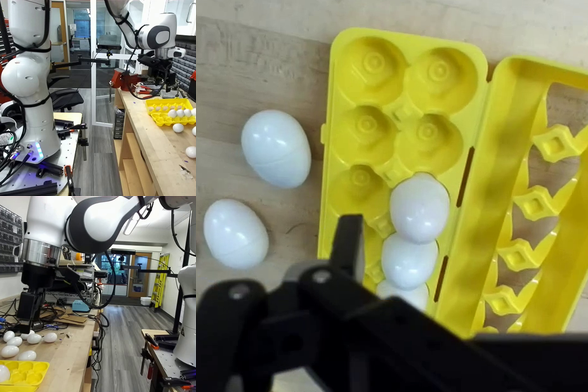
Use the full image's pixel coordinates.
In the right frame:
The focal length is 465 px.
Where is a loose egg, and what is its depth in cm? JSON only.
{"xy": [276, 148], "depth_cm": 32.1}
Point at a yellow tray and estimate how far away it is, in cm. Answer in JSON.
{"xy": [373, 65], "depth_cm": 32.1}
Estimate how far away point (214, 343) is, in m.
0.09
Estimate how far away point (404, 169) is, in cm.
34.0
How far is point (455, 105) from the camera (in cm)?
32.3
